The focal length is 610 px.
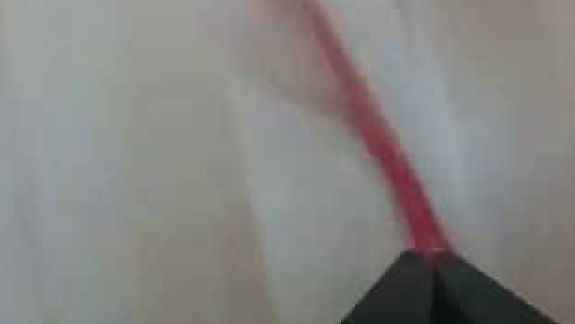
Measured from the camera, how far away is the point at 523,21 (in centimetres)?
12.4

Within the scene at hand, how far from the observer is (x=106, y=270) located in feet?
0.42

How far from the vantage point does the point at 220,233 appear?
0.411 ft

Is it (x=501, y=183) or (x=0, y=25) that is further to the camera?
(x=0, y=25)

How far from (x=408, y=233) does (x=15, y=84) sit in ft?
0.29

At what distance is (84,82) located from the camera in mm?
135

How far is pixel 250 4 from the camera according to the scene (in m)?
0.13

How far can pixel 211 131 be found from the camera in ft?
0.42

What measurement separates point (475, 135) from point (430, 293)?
0.152 feet

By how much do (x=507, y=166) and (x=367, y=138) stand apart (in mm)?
29

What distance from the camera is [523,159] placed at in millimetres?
119

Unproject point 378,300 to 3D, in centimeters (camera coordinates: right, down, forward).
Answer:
(1.3, 1.9, 8.2)

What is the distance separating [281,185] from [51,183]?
4.8cm

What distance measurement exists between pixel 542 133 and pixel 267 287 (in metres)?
0.06

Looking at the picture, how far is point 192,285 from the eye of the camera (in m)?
0.12

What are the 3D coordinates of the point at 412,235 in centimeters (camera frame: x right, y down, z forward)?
(2.5, 1.5, 12.0)

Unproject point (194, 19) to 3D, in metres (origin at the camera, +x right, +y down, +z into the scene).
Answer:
(-0.019, -0.030, 0.134)

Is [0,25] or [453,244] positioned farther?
[0,25]

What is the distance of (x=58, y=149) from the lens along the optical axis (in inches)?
5.24
